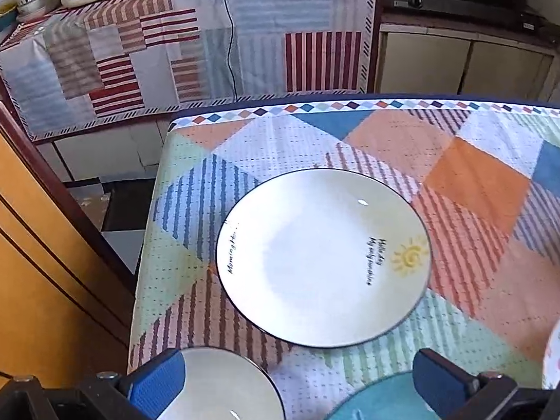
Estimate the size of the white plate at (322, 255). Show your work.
Physical size ≈ 20.0 cm
Edges: (217, 258), (431, 258)
Size in the image = 431 − 217 = 214 px
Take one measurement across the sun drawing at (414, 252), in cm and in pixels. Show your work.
Physical size ≈ 4.2 cm
Edges: (393, 269), (427, 242)
Size in the image = √((427 − 393)² + (269 − 242)²) = 43 px
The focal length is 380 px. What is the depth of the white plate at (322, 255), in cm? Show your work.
Distance from the camera = focal length × physical size / size in the image = 380 × 20.0 / 214 = 35.5 cm
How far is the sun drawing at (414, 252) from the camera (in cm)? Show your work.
Distance from the camera = focal length × physical size / size in the image = 380 × 4.2 / 43 = 37.1 cm
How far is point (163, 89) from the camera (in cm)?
117.5
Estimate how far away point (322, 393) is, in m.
0.308
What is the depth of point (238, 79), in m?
1.189
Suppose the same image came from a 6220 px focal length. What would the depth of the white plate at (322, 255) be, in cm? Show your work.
Distance from the camera = focal length × physical size / size in the image = 6220 × 20.0 / 214 = 581.3 cm
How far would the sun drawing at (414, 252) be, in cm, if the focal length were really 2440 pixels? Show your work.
Distance from the camera = focal length × physical size / size in the image = 2440 × 4.2 / 43 = 238.3 cm
